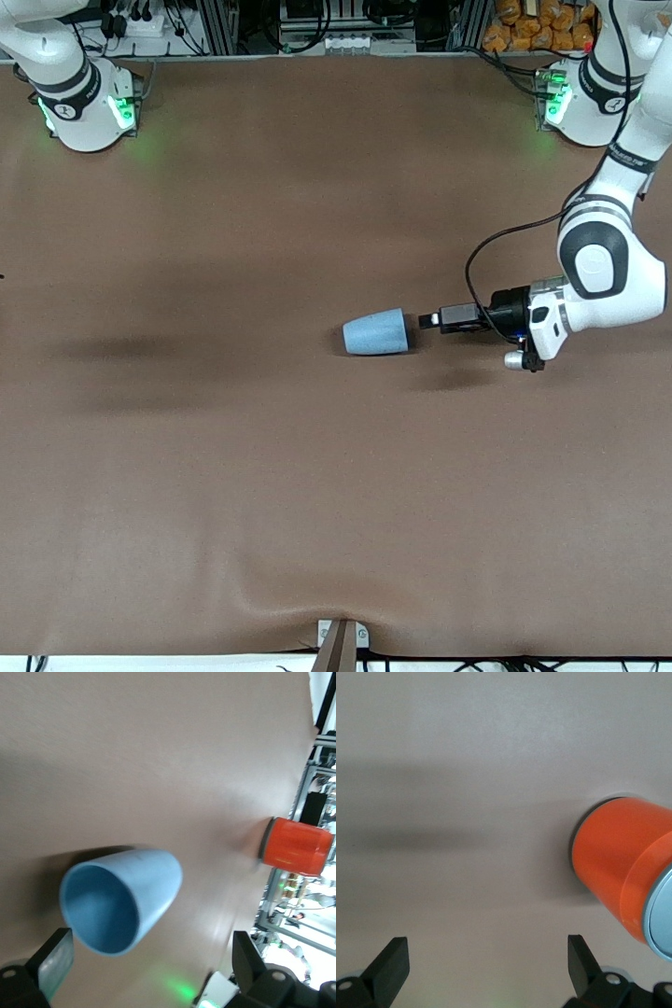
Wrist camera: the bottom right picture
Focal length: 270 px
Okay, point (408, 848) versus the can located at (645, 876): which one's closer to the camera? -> can located at (645, 876)
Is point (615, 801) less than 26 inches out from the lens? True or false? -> True
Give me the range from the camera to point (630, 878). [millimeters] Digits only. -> 322
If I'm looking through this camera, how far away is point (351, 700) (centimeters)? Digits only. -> 36.6
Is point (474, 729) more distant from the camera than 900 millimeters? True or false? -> False
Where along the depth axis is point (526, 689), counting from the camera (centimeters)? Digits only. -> 39.2
